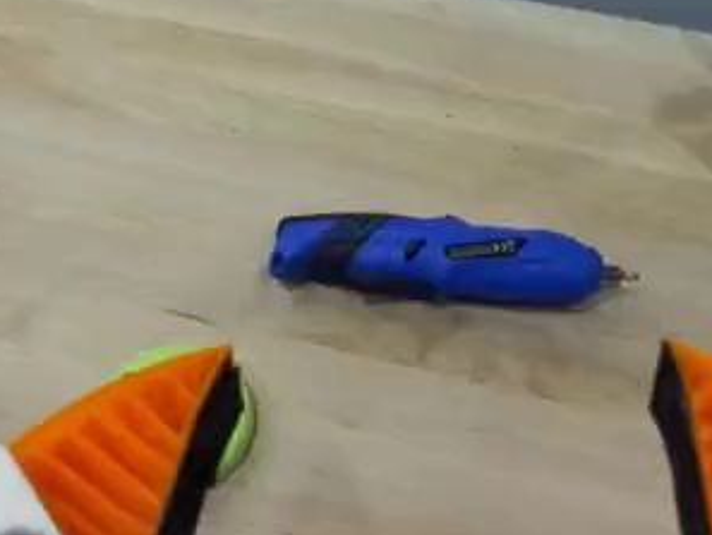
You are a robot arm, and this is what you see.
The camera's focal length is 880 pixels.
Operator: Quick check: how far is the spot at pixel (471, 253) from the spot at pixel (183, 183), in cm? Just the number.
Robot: 21.7
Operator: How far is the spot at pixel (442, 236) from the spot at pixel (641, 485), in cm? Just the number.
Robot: 18.8
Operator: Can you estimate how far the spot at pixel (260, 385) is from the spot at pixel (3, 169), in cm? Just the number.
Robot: 25.2
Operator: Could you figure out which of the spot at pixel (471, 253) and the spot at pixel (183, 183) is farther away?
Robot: spot at pixel (183, 183)
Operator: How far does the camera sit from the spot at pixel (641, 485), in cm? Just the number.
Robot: 49.4
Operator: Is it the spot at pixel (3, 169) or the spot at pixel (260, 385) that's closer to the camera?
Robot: spot at pixel (260, 385)
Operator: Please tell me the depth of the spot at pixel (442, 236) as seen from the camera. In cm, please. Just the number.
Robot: 53.2
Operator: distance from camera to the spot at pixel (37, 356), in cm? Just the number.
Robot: 56.3
